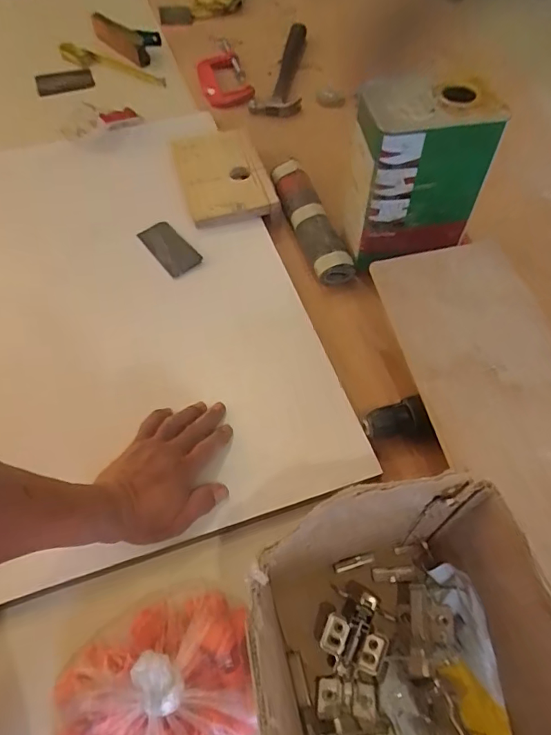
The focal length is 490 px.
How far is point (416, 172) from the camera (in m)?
0.594
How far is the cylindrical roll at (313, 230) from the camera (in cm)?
75.2
